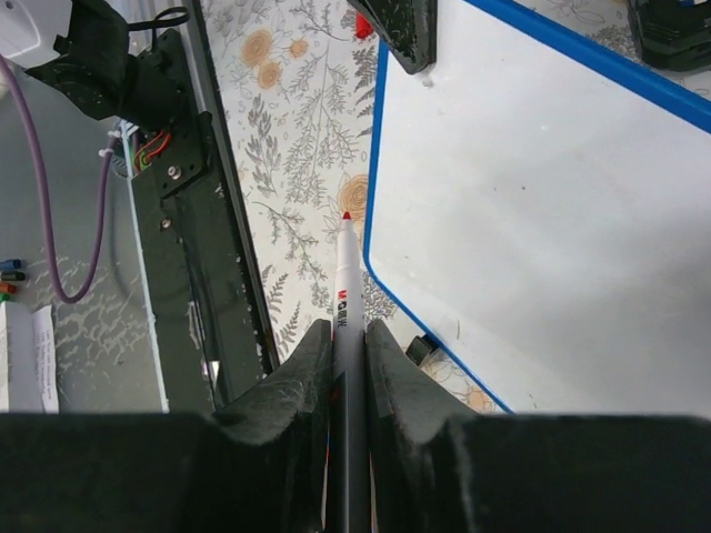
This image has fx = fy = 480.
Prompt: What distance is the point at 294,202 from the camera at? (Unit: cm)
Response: I'd estimate 43.0 cm.

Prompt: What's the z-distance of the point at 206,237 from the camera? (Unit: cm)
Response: Looks like 47.3 cm.

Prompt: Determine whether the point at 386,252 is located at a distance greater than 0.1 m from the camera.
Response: yes

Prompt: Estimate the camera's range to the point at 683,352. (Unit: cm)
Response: Roughly 17.9 cm from the viewpoint.

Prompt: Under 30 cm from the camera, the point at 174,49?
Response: no

